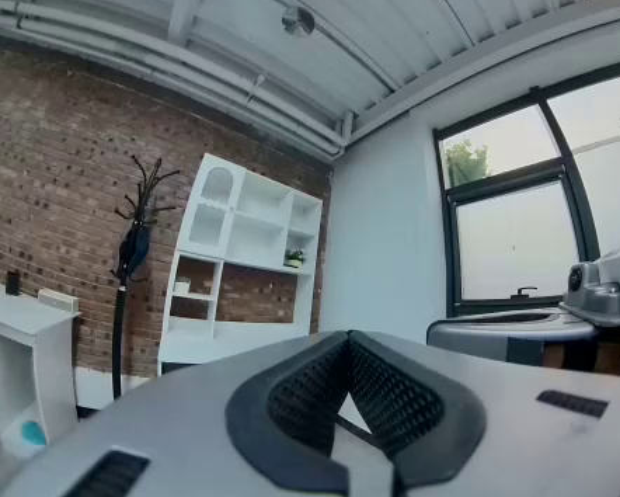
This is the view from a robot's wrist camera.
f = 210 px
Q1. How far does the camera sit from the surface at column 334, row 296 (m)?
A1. approximately 1.97 meters

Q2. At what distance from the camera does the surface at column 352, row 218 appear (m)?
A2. approximately 1.95 meters

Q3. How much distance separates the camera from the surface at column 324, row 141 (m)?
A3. approximately 1.96 meters

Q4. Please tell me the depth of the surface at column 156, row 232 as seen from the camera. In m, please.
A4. approximately 1.42 meters

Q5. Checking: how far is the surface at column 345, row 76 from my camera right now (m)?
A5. approximately 1.56 meters

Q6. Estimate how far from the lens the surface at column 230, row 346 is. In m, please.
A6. approximately 1.25 meters

